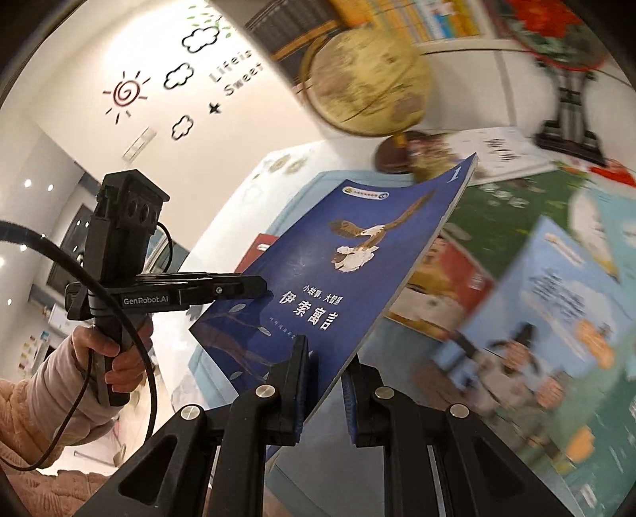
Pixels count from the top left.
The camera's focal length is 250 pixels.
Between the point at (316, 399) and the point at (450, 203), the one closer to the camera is the point at (316, 399).
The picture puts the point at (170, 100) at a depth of 1057 mm.
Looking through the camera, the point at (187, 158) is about 1301 mm away.
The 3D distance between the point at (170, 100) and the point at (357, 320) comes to 1825 mm.
